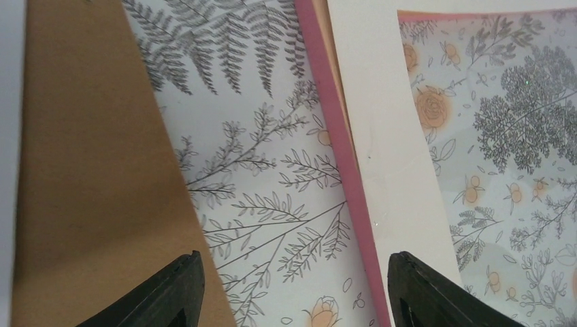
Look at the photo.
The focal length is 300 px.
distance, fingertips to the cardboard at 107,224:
9.0 cm
